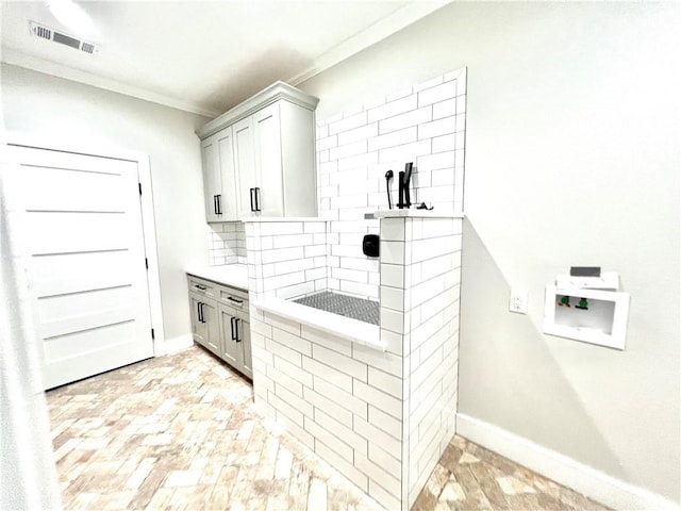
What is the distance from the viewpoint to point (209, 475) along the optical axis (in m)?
1.42

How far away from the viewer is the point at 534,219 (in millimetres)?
1333

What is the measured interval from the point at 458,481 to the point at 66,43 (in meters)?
3.59

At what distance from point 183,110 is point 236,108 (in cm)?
85

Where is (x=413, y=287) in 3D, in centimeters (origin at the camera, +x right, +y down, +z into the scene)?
(30, 13, 111)

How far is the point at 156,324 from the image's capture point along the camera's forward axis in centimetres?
269

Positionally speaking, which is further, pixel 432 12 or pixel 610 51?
pixel 432 12

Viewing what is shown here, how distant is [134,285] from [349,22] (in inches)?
110

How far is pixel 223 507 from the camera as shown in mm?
1263

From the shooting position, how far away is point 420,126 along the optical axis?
161cm

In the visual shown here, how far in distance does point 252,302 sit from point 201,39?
1789mm

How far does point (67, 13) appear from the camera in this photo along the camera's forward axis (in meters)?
1.59

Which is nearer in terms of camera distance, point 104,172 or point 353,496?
point 353,496

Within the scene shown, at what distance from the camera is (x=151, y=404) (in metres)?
2.00

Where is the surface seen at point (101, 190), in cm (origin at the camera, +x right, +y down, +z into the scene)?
(-206, -56, 233)

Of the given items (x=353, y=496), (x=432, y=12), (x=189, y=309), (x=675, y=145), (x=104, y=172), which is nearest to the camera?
(x=675, y=145)

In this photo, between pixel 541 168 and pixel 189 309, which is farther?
pixel 189 309

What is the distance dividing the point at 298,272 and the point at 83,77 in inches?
94.1

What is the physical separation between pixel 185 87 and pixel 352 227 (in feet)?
6.64

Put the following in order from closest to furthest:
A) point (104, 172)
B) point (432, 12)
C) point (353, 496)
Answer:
point (353, 496) < point (432, 12) < point (104, 172)

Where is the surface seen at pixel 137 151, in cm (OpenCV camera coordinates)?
(-187, -96, 249)

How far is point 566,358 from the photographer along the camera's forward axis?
130 cm

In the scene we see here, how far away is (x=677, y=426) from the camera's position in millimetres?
1092
